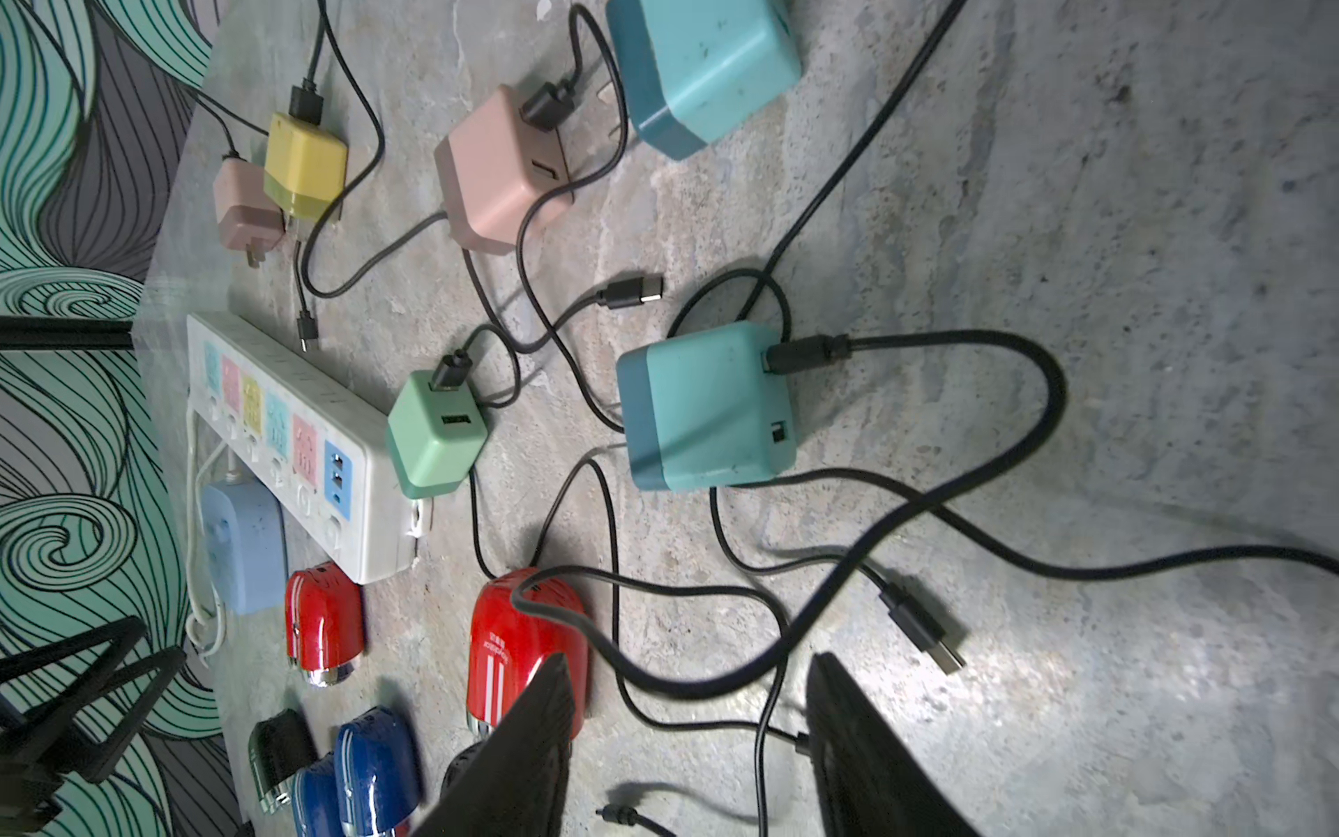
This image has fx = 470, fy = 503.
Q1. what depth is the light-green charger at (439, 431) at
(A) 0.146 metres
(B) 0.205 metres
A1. (B) 0.205 metres

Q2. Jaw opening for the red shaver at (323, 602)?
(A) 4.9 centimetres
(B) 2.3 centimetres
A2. (A) 4.9 centimetres

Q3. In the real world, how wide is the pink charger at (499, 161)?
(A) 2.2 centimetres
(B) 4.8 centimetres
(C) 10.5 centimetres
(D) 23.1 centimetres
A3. (B) 4.8 centimetres

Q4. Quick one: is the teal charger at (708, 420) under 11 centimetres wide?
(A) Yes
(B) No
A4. (A) Yes

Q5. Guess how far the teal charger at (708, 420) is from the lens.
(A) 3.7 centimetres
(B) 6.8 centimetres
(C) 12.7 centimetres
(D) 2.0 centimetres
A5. (C) 12.7 centimetres

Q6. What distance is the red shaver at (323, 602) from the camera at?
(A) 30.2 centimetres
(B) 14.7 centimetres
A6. (A) 30.2 centimetres

